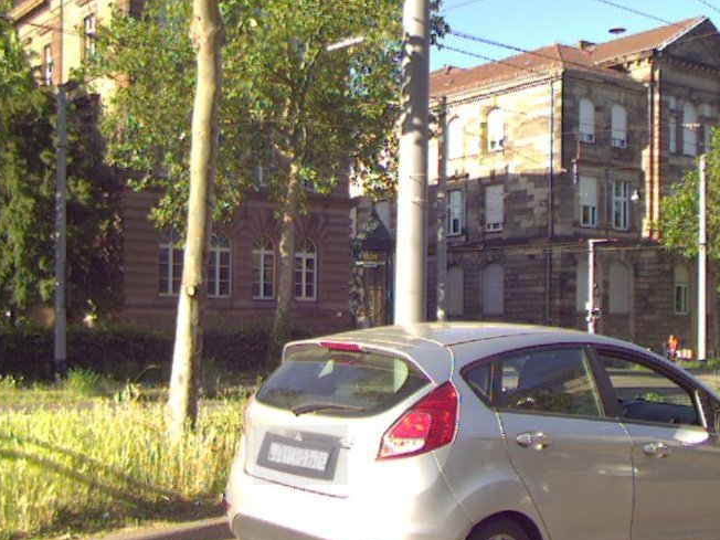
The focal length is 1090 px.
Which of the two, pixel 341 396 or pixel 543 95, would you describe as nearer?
pixel 341 396

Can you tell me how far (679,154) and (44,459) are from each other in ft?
203

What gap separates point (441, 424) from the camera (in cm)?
498

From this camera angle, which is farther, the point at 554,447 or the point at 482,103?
the point at 482,103

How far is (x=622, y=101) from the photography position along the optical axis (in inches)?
2494

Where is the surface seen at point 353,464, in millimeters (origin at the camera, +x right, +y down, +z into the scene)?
(-30, 805, 4673)

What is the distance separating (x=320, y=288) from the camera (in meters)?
48.3

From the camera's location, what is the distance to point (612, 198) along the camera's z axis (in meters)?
65.2

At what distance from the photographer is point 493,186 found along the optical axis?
63671 mm

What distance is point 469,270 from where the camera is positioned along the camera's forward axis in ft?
211

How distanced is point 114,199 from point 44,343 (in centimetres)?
1170

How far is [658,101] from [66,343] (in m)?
43.3

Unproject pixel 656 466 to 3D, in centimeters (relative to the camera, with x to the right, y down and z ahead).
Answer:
(159, 102, 591)

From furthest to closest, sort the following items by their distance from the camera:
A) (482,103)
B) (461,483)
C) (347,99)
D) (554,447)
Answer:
(482,103) > (347,99) > (554,447) > (461,483)

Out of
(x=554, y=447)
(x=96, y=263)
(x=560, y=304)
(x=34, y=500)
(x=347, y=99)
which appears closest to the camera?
(x=554, y=447)

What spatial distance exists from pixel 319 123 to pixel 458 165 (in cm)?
3059

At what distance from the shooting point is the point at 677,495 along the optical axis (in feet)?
19.7

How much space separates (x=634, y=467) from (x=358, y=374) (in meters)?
1.92

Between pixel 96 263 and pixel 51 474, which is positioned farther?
pixel 96 263

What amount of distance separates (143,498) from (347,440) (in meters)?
3.11

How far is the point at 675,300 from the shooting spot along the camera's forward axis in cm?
6450

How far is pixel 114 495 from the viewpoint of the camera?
7.42 metres

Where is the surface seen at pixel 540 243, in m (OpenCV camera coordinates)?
(9.78, -1.38, 59.98)
